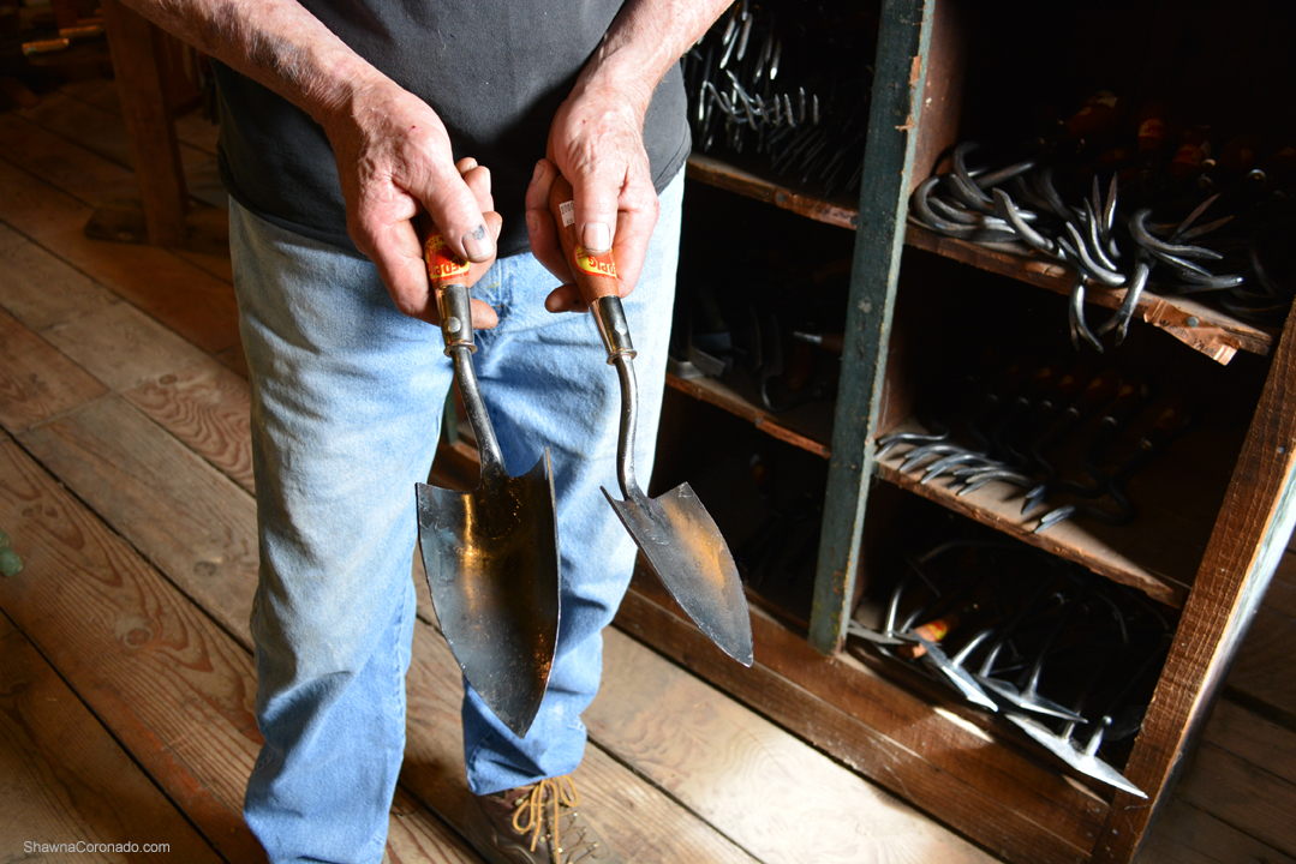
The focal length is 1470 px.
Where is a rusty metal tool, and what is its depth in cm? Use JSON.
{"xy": [489, 539], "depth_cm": 84.9}
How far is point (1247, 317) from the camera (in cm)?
94.2
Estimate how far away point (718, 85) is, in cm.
119.2
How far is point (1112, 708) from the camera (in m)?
1.148
